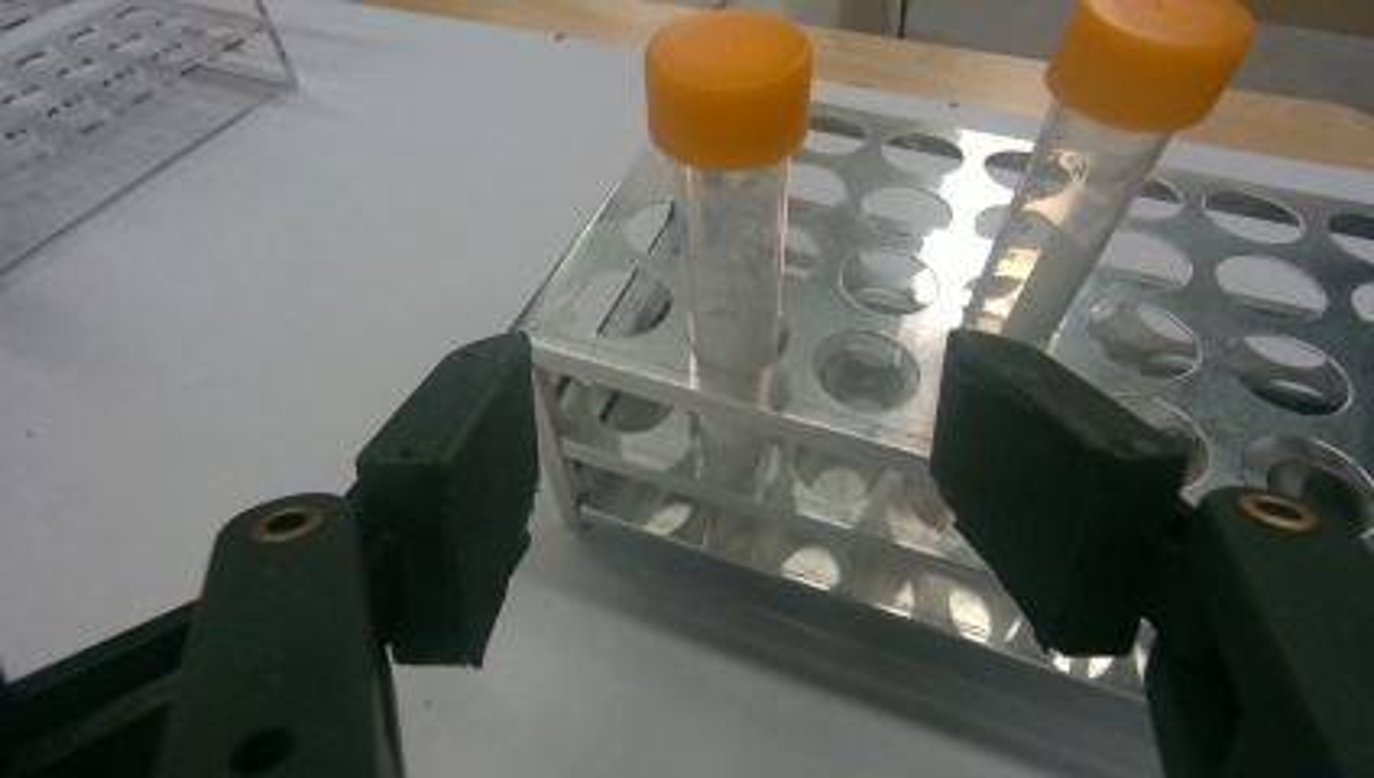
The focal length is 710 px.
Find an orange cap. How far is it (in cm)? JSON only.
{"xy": [727, 56], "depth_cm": 8.4}
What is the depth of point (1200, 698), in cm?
6.4
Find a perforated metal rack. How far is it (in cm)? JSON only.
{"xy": [1220, 329], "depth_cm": 12.7}
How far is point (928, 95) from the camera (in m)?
0.362
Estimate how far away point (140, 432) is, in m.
0.208
